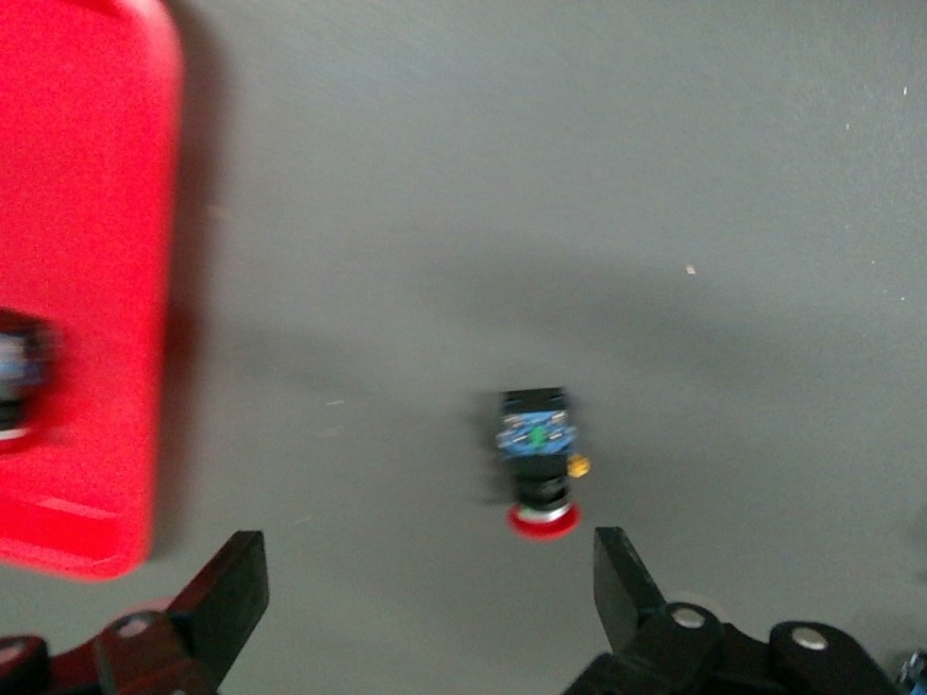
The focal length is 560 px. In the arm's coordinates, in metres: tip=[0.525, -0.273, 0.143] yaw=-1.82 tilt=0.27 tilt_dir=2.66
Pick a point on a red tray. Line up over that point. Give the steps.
Red tray: at (89, 65)
Going straight down, the gripper lands at: (465, 373)
Gap right in the picture: about -0.172 m
Gap up in the picture: about 0.155 m
Picture right, in the arm's axes = (cos(yaw), sin(yaw)) = (cos(-1.82), sin(-1.82)) = (-0.247, -0.969)
Picture up, in the arm's axes = (-sin(yaw), cos(yaw)) = (0.969, -0.247)
Move = gap right * picture right + gap up * picture up = -0.172 * (-0.247, -0.969) + 0.155 * (0.969, -0.247) = (0.193, 0.128) m
Goal = tip + move = (0.525, -0.273) + (0.193, 0.128) = (0.718, -0.145) m
Length of the move = sqrt(0.193^2 + 0.128^2) = 0.232 m
Lined up to begin with (within 0.02 m)? 0.232 >= 0.02, so no
